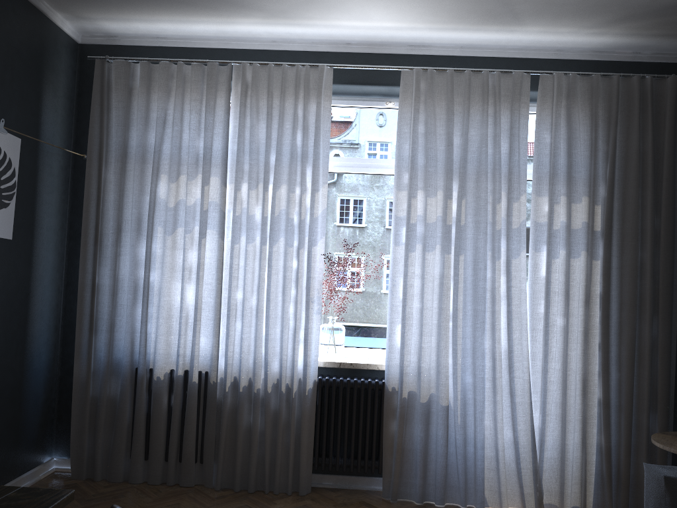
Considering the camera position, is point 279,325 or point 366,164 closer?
point 279,325

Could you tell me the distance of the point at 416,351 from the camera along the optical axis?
12.3ft

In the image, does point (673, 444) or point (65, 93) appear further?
point (65, 93)

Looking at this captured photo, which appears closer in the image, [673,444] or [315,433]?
[673,444]

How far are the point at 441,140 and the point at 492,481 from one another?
219 centimetres

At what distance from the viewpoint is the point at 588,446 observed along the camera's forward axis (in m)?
3.66

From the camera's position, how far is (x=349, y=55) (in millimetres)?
4026

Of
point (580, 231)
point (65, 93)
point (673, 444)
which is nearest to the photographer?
point (673, 444)

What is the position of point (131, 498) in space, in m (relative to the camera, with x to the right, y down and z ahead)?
(-1.25, 1.42, 3.55)

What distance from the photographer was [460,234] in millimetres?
3730

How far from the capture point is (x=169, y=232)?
3835 mm

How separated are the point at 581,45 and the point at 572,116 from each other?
20.9 inches

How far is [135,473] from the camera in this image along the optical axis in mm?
3788

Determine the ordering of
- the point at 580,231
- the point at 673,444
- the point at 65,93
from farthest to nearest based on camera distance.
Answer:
the point at 65,93
the point at 580,231
the point at 673,444

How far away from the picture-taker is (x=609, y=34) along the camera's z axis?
3.69 metres

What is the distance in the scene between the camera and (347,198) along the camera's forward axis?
4.20 meters

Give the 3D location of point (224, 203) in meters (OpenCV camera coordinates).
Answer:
(-0.74, -0.39, 3.81)

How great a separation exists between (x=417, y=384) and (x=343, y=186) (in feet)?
4.85

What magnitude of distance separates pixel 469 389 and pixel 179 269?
80.3 inches

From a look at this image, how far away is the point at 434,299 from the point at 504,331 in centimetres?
48

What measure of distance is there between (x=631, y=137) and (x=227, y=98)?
2613 mm

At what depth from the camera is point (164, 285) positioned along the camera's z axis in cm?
382

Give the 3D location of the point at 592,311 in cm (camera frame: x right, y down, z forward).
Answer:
(160, 30, 368)
